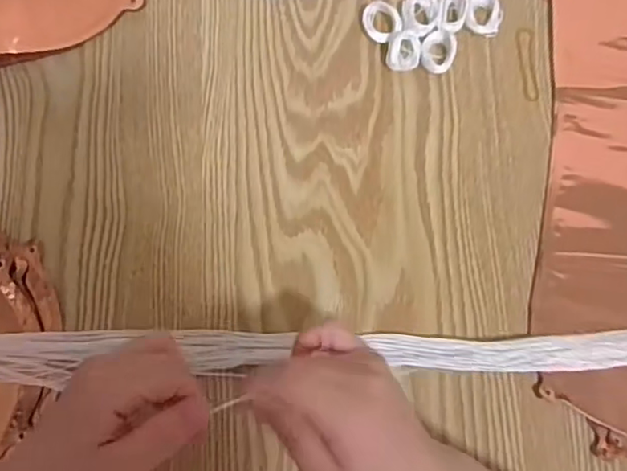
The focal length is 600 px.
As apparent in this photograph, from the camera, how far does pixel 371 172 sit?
425 millimetres

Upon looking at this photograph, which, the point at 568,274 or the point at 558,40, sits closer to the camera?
the point at 568,274

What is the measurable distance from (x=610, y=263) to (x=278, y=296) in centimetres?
21.4

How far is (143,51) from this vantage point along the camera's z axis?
0.43 meters

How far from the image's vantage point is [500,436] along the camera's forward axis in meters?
0.39

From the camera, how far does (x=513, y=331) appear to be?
1.328 ft

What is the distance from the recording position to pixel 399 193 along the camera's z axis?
1.386 feet

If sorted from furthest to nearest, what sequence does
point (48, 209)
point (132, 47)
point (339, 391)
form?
point (132, 47)
point (48, 209)
point (339, 391)

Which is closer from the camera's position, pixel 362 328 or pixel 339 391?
pixel 339 391

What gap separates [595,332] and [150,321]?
0.932 ft

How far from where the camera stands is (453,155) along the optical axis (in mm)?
436

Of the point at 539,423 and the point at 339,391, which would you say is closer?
the point at 339,391

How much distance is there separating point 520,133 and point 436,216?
0.08m

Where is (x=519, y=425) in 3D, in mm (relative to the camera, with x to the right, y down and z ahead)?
(127, 120, 388)

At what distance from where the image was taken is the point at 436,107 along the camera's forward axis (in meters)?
0.45

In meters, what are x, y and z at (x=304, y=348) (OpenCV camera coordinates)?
(-0.006, 0.062, 0.323)

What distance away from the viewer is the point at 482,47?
0.46 metres

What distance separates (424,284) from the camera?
1.333ft

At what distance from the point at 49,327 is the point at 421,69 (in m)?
0.31

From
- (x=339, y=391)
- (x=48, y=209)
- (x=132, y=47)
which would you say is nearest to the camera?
(x=339, y=391)

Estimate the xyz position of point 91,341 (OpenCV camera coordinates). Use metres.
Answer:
(-0.140, 0.067, 0.356)

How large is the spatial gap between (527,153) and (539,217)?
0.04m

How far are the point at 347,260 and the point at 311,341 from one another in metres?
0.09
